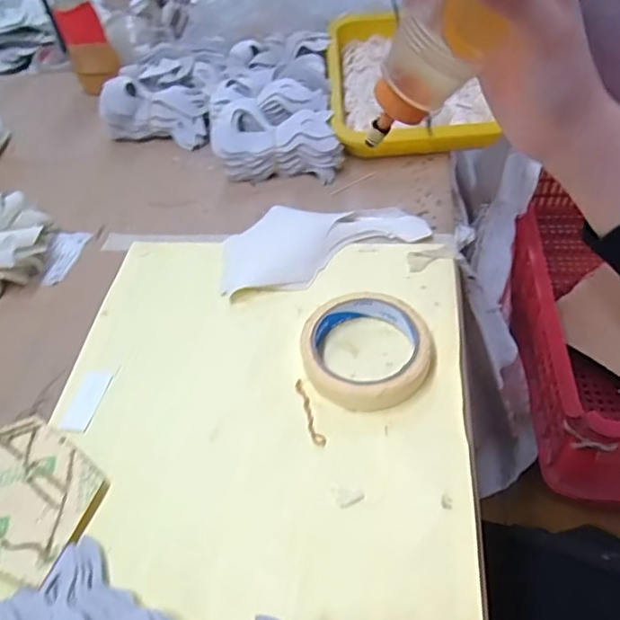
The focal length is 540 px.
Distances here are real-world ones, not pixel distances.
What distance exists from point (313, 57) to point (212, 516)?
1.704 ft

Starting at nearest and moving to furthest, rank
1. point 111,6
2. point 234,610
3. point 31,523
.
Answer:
1. point 234,610
2. point 31,523
3. point 111,6

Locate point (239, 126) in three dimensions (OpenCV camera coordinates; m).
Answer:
(-0.073, -0.191, 0.563)

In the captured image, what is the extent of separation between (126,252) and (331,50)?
347mm

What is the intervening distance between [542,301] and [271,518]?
47.9 cm

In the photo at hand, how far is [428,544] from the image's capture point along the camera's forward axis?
33.4 cm

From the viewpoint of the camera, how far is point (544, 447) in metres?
0.742

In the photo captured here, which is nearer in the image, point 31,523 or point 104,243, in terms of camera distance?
point 31,523

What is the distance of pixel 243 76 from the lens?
630 millimetres

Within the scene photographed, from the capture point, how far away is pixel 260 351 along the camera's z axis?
0.439 meters

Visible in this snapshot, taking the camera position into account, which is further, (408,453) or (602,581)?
(602,581)

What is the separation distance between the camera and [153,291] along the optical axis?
48.6 centimetres

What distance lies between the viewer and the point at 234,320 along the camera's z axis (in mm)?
459

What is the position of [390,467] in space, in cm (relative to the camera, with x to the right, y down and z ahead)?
(5.5, 10.7, 36.7)

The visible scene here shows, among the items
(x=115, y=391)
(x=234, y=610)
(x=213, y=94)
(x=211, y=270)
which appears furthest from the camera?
(x=213, y=94)

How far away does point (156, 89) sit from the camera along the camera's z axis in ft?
2.107

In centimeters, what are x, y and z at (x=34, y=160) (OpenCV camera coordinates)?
(-33.0, -17.9, 64.8)

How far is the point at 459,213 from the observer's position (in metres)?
0.615

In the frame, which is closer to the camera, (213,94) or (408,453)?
(408,453)

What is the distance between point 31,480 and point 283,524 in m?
0.183

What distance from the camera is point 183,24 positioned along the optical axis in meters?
0.745

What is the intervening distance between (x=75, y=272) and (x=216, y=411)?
0.724 feet

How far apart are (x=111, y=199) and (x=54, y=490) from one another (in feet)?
1.056
